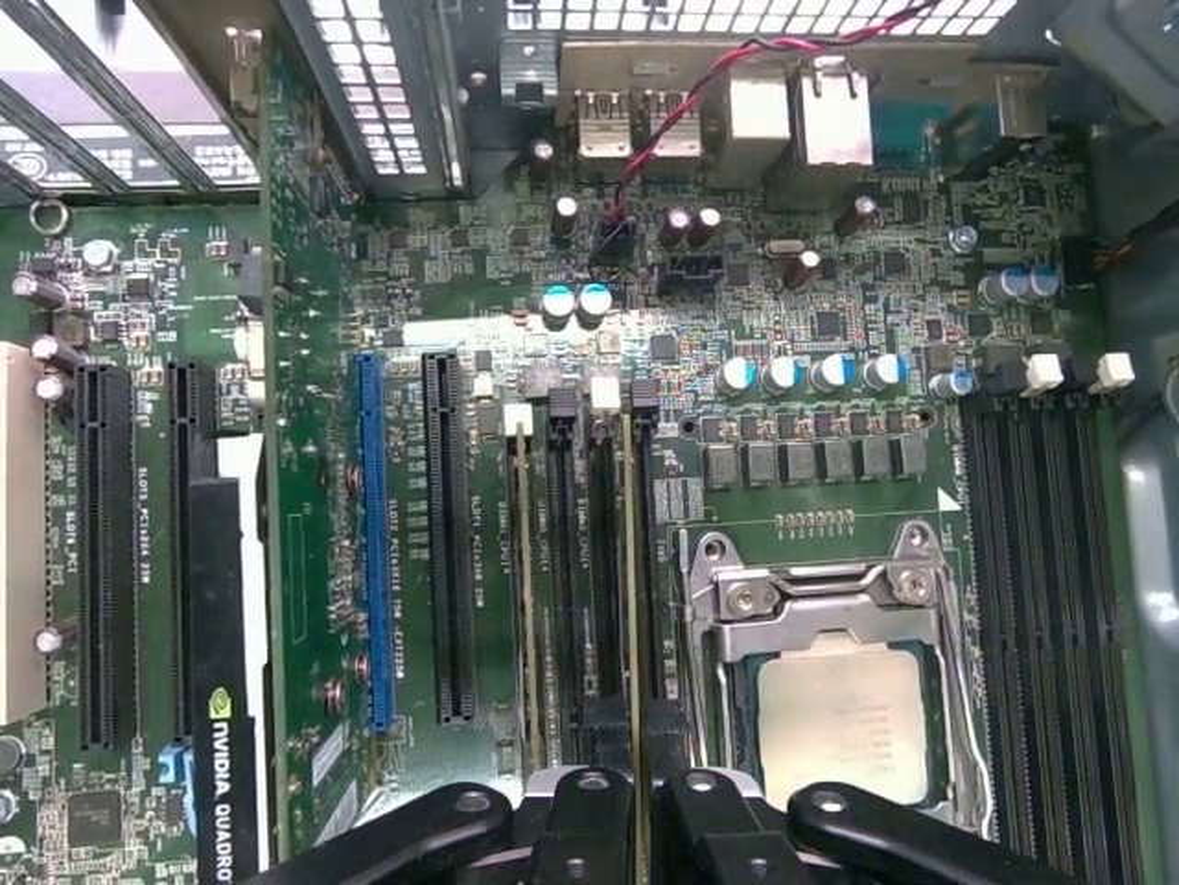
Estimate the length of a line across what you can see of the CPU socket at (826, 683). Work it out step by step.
True size ≈ 7.5 cm
Opposite edges: (692, 690), (968, 676)
Size in the image = √((968 − 692)² + (690 − 676)²) = 276 px
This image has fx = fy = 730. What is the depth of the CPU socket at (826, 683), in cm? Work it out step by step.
Depth = focal length × true size / size in the image = 730 × 7.5 / 276 = 19.8 cm
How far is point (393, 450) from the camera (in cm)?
18.5
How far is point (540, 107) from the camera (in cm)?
17.9
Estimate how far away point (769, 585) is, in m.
0.188
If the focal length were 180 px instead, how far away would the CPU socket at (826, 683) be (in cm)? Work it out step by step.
Depth = focal length × true size / size in the image = 180 × 7.5 / 276 = 4.9 cm
